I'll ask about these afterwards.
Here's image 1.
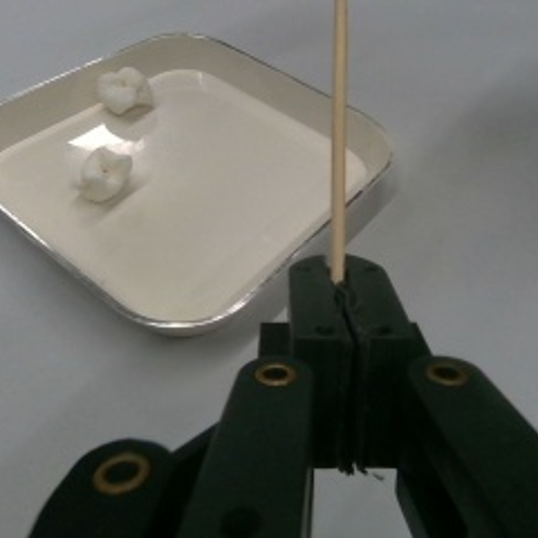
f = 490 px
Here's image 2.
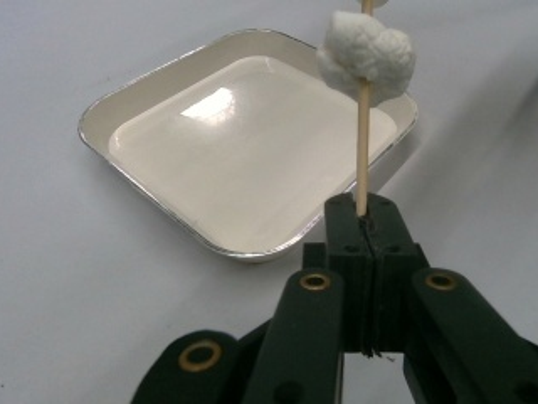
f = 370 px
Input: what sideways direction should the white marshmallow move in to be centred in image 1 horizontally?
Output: right
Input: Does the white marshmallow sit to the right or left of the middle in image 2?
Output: right
